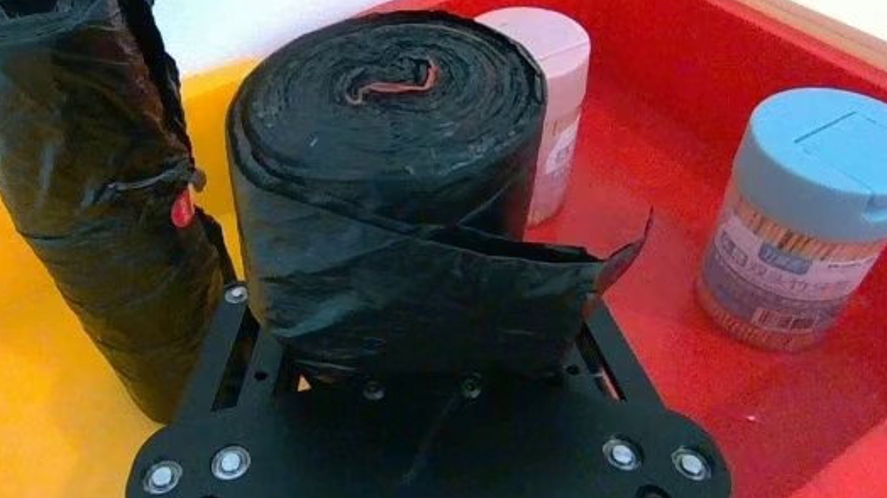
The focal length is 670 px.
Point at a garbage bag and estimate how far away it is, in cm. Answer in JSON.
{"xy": [38, 31], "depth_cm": 13.6}
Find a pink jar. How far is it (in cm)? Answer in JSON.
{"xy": [549, 34], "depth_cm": 26.3}
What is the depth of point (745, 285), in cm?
23.5
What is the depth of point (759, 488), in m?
0.213
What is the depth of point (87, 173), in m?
0.165
